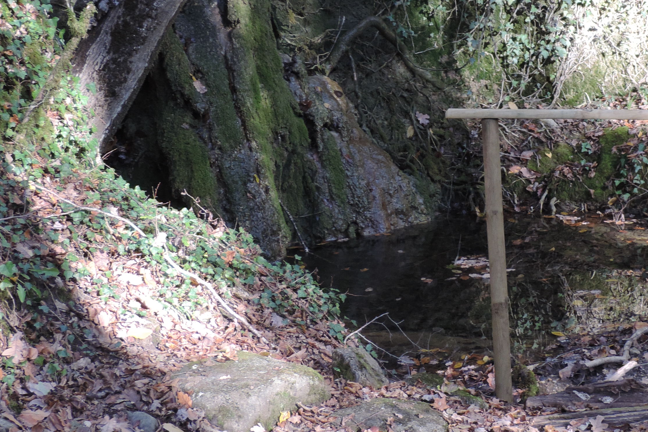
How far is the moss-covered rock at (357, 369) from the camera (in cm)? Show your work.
Edge pixels: (333, 361), (388, 379)
Actual size ≈ 21.7 cm
Apparent size = √((388 - 333)² + (379 - 361)²) = 58 px
Focal length ≈ 1640 px
Distance = focal length · actual size / apparent size = 1640 · 21.7 / 58 = 613.6 cm
